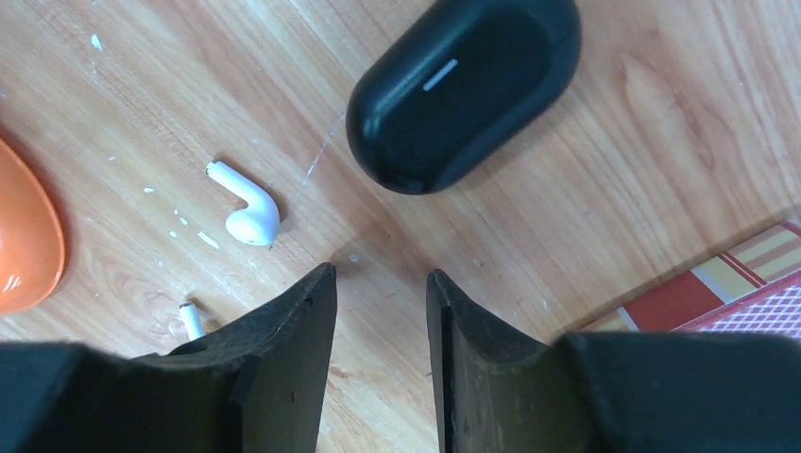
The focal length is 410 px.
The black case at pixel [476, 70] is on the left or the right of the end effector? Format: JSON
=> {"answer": "right"}
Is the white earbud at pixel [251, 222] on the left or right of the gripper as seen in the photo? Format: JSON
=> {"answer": "left"}
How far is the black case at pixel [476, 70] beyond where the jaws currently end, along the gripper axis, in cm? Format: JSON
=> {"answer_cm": 0.8}
